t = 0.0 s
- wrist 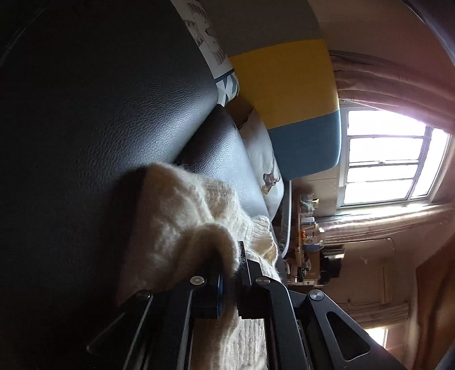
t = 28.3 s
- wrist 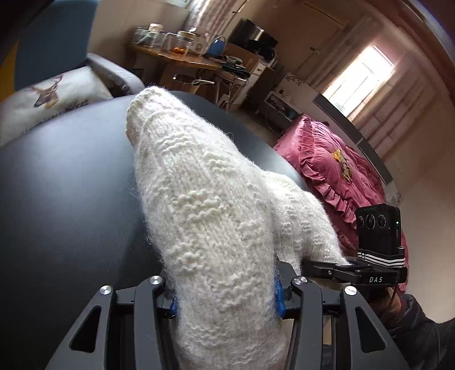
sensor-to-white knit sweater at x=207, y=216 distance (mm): 84
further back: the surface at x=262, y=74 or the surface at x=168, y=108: surface at x=262, y=74
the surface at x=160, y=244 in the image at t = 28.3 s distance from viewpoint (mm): 87
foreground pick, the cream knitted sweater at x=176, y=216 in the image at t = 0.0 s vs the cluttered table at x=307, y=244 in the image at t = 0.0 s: cream knitted sweater
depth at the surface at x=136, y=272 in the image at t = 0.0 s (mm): 82
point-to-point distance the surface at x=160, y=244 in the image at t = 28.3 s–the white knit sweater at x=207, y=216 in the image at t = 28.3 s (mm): 31
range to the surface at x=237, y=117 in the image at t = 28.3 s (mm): 1951
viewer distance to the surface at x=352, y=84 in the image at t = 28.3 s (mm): 1644
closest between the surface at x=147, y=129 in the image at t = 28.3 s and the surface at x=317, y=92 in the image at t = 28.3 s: surface at x=147, y=129 in the image at t = 28.3 s
